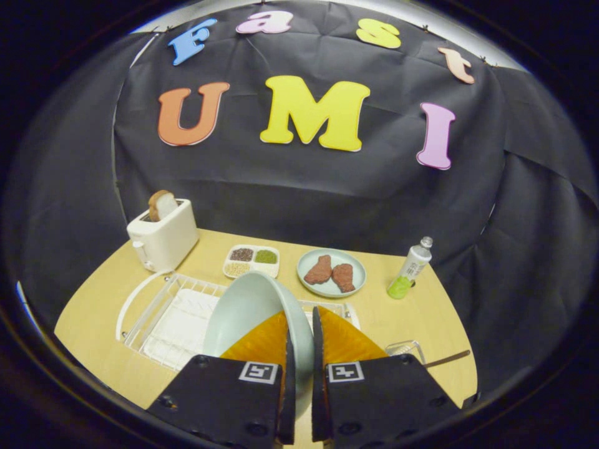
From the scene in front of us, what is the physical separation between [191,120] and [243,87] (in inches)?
8.97

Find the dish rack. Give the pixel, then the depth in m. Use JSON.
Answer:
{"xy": [163, 317], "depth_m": 0.319}

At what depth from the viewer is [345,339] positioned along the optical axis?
0.092m

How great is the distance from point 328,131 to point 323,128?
19 millimetres

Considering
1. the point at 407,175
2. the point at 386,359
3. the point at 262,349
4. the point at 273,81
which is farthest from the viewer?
the point at 407,175

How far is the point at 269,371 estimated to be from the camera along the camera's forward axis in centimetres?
5.8

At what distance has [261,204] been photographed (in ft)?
2.357

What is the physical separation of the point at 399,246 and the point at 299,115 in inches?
27.22

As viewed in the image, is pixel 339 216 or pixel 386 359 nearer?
pixel 386 359

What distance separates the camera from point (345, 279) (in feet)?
1.687

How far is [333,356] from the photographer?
7.6 cm

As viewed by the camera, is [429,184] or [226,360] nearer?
[226,360]

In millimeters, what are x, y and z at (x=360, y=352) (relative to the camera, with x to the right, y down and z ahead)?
(30, 73, 77)

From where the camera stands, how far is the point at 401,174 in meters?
0.627

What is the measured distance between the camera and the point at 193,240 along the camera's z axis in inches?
22.60

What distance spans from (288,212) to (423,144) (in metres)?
0.579

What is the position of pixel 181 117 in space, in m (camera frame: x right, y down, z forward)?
(-0.440, -0.458, 0.540)

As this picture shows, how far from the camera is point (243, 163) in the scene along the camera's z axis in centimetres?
64.6
